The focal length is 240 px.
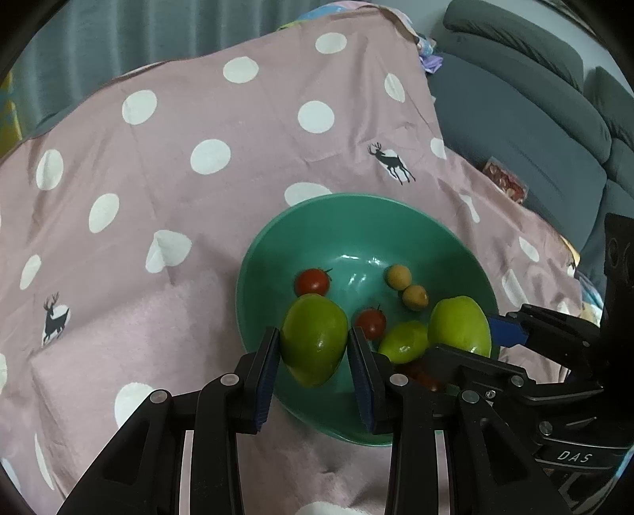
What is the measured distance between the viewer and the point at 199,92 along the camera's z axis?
1.041 feet

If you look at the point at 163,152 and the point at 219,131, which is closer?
the point at 163,152

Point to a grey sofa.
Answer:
(535,119)

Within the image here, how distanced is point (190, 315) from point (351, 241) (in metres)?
0.175

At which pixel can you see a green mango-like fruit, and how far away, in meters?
(313, 345), 0.105 meters

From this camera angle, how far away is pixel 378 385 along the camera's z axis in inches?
3.03

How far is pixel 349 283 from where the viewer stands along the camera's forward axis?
25.2cm

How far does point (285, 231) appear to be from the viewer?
202mm

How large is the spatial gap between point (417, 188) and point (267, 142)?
280mm

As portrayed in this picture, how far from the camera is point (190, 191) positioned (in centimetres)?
31.9

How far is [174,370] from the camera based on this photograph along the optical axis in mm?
174

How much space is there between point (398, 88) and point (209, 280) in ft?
1.676

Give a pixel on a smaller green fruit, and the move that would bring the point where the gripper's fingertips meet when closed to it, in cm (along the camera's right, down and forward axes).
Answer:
[404,342], offset (7.6, 2.5, 5.9)

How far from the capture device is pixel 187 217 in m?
0.289

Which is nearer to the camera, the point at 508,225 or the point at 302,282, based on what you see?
the point at 302,282

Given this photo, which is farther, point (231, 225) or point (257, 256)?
point (231, 225)

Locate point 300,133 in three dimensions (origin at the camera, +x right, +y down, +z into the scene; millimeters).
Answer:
(-26, -245, 388)

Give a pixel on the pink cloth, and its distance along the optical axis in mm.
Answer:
(178, 166), 329 mm

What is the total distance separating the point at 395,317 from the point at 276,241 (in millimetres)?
140

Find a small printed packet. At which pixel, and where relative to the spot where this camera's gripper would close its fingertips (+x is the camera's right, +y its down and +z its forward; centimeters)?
(505, 180), offset (43.7, -24.0, 27.3)

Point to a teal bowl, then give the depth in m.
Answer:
(254, 254), 0.170 m

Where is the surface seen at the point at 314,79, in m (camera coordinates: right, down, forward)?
(-0.002, -0.372, 0.368)

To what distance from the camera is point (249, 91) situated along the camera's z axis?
13.78 inches
